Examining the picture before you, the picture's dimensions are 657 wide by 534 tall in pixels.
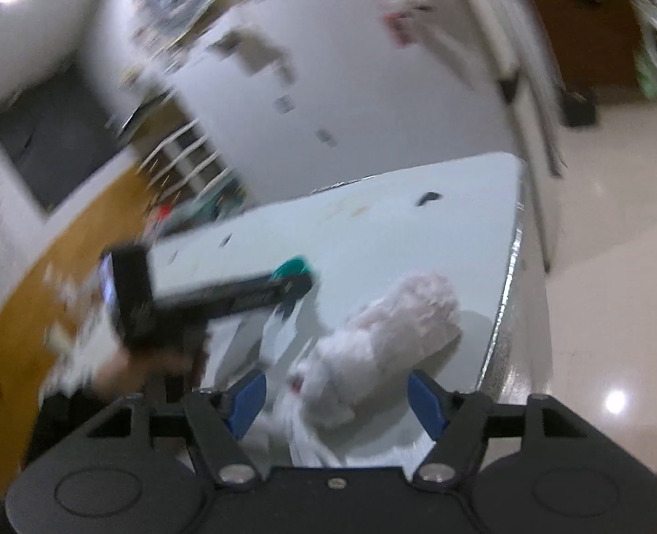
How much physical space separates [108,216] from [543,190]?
6.402ft

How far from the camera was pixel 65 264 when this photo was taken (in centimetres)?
132.5

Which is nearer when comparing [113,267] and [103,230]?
[113,267]

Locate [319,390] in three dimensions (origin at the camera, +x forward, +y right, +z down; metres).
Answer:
(0.182, -0.005, 0.068)

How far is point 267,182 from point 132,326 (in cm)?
127.5

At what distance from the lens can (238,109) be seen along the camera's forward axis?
118.7cm

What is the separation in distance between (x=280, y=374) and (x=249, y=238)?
34.2 centimetres

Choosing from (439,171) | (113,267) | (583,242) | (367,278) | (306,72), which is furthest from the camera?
(583,242)

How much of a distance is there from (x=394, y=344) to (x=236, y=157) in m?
1.388

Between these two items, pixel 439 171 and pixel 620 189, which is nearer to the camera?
pixel 439 171

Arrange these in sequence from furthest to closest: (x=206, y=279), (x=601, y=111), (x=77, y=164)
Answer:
1. (x=601, y=111)
2. (x=77, y=164)
3. (x=206, y=279)

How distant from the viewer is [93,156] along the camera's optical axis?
1480mm

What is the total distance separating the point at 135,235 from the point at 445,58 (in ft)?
5.311

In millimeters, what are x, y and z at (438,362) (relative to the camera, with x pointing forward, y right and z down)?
(198, 68, 59)

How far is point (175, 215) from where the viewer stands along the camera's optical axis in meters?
1.419

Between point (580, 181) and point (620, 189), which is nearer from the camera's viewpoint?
point (620, 189)

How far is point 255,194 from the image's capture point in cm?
151.1

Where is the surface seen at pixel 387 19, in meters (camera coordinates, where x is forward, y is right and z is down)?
(0.683, 0.138, -0.625)

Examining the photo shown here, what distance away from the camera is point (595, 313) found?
83.0cm

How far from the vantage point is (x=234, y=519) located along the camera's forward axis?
0.136 ft

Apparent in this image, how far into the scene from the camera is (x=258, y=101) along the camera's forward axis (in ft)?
3.661

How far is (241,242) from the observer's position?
58.2 cm

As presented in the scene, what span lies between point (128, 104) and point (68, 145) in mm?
403
